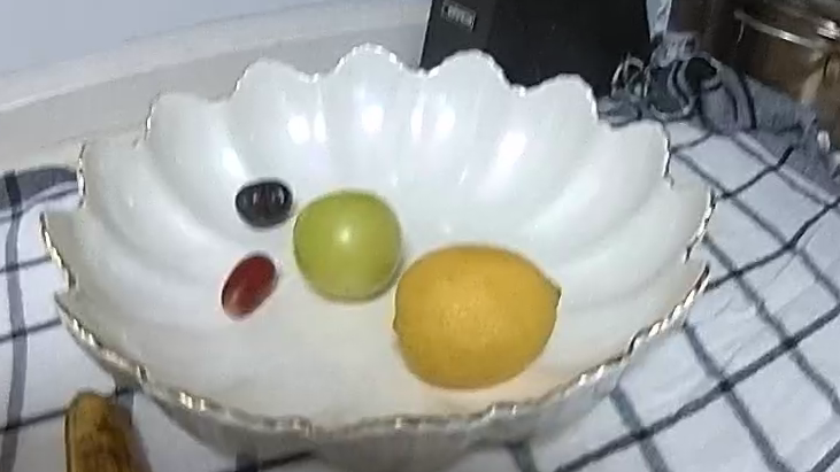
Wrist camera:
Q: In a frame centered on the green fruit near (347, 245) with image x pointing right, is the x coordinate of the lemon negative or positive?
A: positive
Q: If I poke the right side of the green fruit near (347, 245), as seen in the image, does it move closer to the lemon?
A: no
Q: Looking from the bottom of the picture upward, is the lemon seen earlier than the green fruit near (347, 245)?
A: yes
